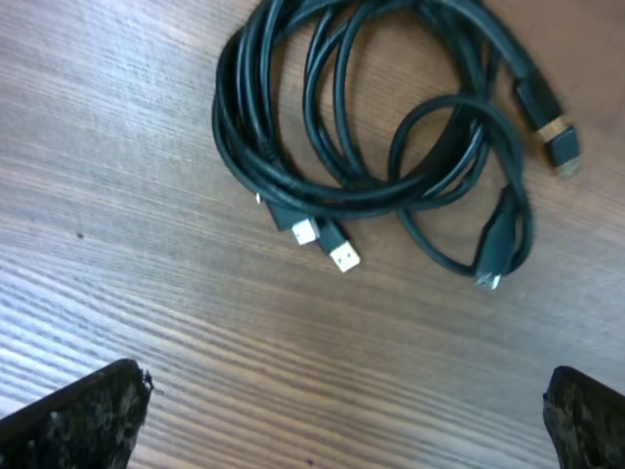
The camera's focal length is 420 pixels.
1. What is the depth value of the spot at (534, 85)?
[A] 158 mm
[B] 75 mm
A
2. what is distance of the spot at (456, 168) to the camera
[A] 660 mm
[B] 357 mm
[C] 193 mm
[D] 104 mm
C
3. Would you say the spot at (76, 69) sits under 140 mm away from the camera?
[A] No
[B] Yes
A
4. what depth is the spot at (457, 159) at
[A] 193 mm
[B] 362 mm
A
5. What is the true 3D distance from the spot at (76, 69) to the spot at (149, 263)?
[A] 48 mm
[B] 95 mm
B
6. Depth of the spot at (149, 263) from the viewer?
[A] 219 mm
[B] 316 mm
A
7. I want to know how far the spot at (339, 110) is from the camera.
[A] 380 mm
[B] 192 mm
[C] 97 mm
B
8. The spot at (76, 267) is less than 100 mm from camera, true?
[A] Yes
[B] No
B
